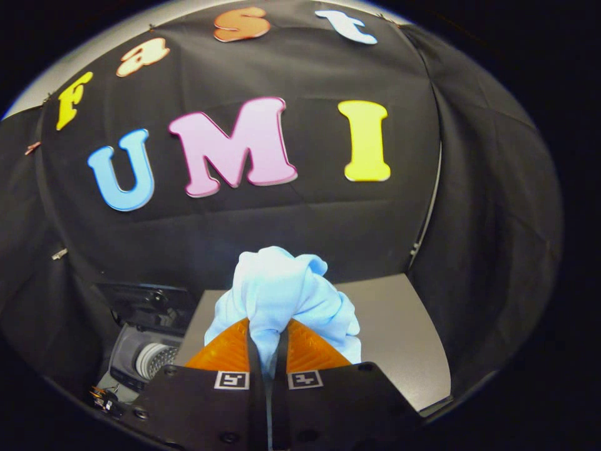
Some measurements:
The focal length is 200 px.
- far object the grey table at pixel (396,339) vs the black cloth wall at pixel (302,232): the black cloth wall
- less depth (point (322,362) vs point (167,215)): point (322,362)
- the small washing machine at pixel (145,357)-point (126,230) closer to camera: the small washing machine at pixel (145,357)
